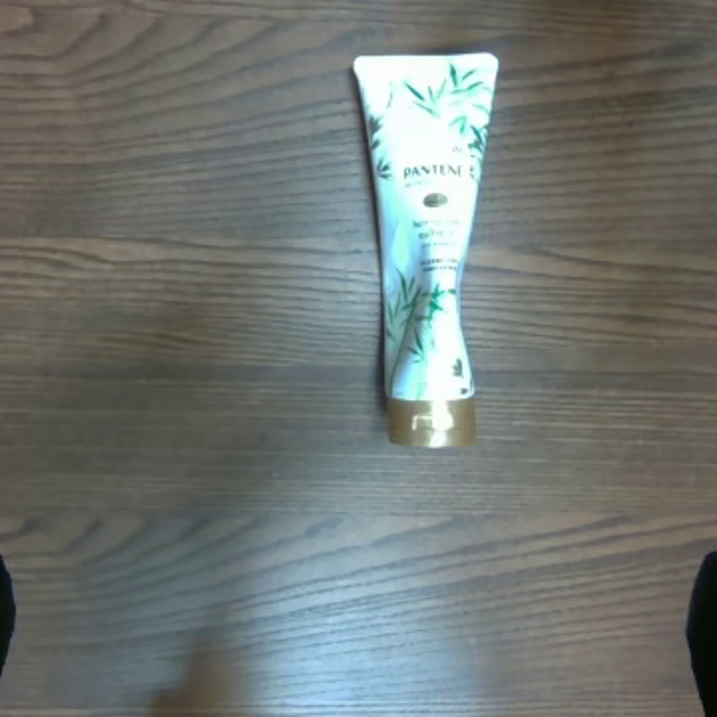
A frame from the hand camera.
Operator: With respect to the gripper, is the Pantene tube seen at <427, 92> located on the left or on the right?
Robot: Right.
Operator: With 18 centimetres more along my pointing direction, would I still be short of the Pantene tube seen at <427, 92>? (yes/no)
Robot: Yes.
